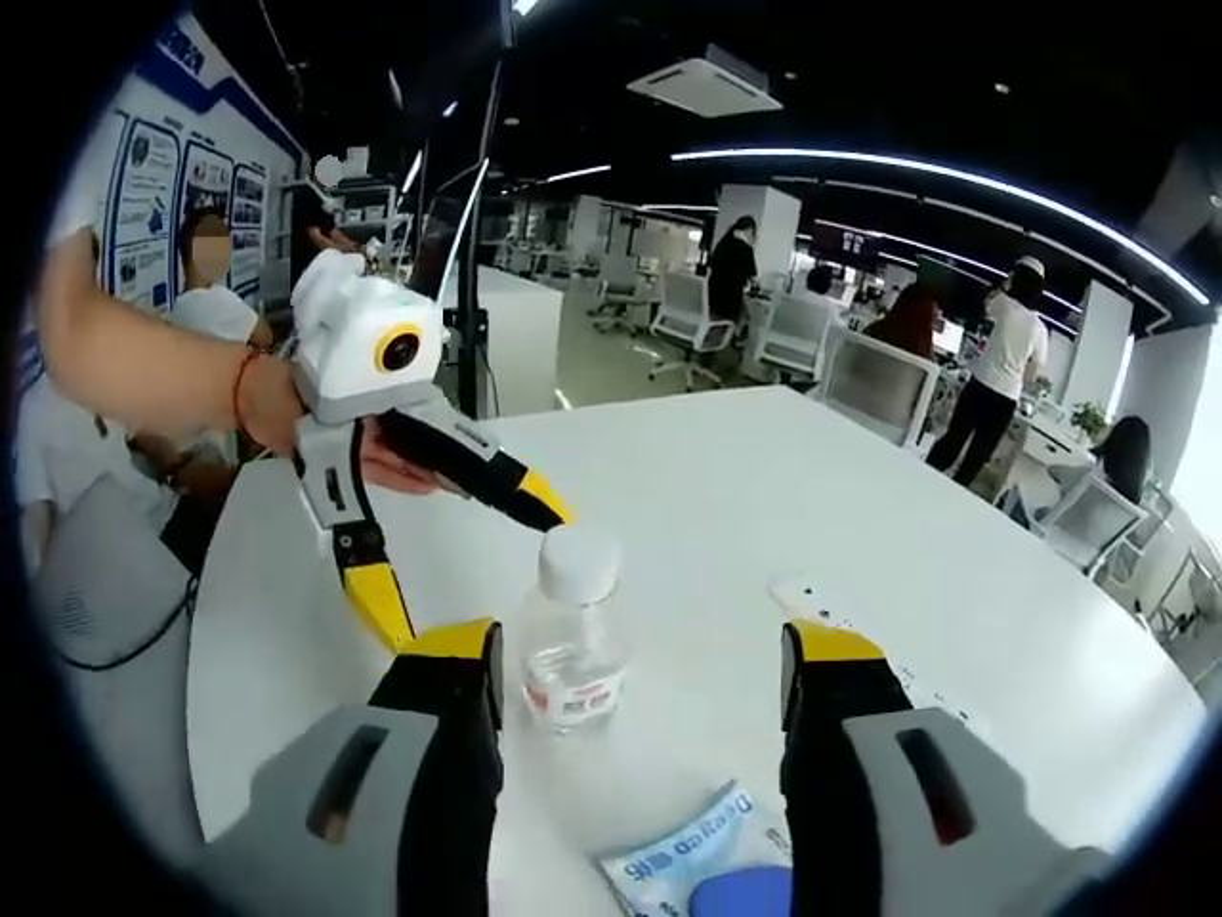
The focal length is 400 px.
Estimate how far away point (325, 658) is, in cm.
21.2
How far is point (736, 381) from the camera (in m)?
3.206
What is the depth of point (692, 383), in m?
3.274
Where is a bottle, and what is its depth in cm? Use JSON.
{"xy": [575, 654], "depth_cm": 15.8}
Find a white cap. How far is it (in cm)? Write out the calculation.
Location: (579, 554)
Endpoints: (539, 564), (619, 564)
Span in pixels = 619 - 539 = 80 px
Physical span: about 3.1 cm
Depth = focal length * physical span / span in pixels = 400 * 3.1 / 80 = 15.5 cm
